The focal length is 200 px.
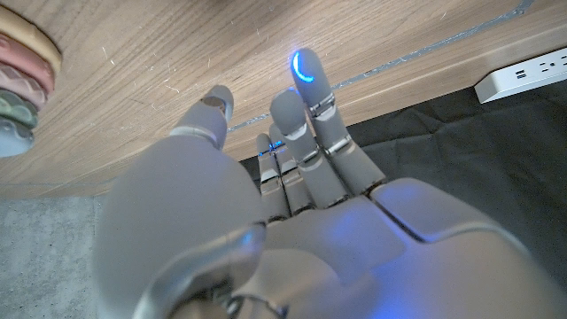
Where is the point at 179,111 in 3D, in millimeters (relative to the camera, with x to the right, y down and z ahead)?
(-163, -80, 321)

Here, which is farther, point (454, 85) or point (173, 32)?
point (454, 85)

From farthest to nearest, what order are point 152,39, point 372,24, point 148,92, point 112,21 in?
point 148,92 → point 372,24 → point 152,39 → point 112,21

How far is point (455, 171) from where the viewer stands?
0.468m

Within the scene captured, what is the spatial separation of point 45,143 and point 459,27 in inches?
25.66

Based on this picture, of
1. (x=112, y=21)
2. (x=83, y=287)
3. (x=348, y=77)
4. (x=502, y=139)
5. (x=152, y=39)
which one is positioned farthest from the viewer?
(x=83, y=287)

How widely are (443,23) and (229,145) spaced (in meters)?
0.465

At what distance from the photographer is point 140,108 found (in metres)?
0.292

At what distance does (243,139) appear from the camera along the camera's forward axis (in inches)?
20.14

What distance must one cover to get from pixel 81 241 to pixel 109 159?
557mm

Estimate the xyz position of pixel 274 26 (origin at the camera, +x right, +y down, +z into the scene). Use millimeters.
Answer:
(-6, -131, 202)

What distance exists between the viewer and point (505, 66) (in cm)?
39.7

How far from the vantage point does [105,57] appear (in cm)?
19.8

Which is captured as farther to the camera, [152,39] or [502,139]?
[502,139]

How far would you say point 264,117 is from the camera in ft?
1.342

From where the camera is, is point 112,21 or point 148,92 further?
point 148,92

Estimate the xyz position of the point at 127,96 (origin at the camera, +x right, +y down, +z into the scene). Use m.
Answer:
(-0.201, -0.083, 0.259)

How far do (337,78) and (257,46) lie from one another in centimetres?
15.5

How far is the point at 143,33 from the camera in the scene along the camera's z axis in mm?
181

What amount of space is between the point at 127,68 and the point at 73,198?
857 millimetres

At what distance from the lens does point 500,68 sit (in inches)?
15.89

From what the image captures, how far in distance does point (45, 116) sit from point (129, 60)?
0.576ft

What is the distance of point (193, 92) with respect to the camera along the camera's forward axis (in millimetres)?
280
